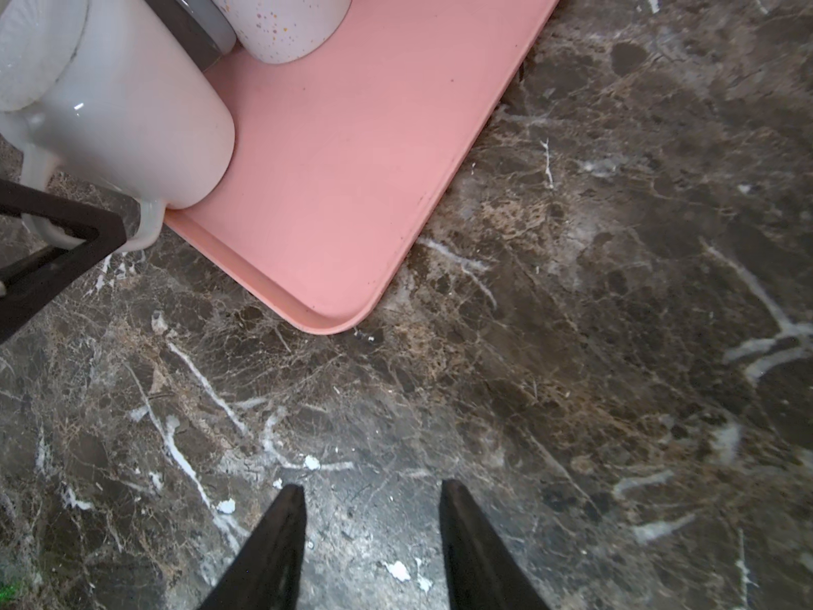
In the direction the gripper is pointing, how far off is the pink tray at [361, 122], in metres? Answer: 0.170 metres.
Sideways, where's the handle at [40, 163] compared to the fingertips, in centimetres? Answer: Left 15.6 centimetres.
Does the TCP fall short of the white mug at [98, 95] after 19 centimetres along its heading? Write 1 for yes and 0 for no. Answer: 0
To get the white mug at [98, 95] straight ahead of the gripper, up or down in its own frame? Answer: Up.
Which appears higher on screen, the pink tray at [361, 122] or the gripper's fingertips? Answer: The pink tray at [361, 122].
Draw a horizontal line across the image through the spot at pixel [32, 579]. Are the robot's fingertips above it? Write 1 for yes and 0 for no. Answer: 1.
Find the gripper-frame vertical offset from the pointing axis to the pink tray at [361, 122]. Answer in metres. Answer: Up 0.085 metres.
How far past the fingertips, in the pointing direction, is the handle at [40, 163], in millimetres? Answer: 114 millimetres.
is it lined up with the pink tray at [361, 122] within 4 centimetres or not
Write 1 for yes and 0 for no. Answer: 0
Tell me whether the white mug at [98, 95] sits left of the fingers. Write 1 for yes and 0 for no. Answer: 1
